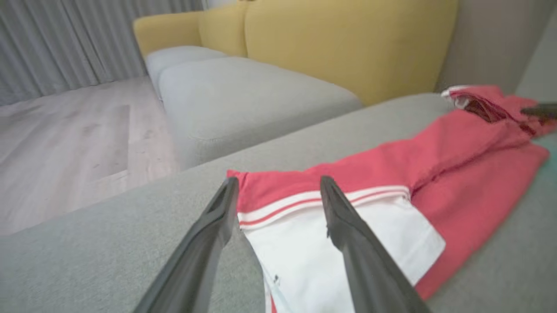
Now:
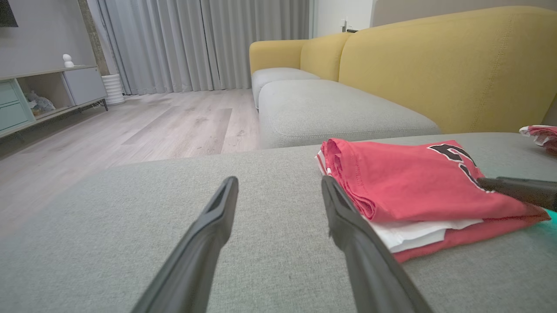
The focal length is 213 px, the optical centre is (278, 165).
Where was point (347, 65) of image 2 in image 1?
[253, 38]
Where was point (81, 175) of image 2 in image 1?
out of view
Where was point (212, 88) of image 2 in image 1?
[97, 82]
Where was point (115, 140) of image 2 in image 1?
out of view
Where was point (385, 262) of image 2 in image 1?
on the gripper
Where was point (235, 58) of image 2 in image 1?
[117, 40]
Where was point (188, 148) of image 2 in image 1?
[81, 169]
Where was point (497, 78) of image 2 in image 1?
[402, 42]
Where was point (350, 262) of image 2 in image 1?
on the gripper
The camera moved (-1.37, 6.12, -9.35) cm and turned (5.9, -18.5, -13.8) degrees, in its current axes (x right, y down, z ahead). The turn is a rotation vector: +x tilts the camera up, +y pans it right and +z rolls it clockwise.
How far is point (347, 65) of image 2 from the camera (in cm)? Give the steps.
In image 1: (253, 38)
Lens distortion: small
With the camera's turn undone = (253, 38) rotated by (-5.9, 18.5, 13.8) degrees = (350, 68)
Parallax in x = 350 - 347 = 3 px, too small to triangulate
Estimated depth ≈ 139.9 cm
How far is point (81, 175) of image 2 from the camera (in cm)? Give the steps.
In image 1: out of view, so can't triangulate
Estimated depth ≈ 107.5 cm
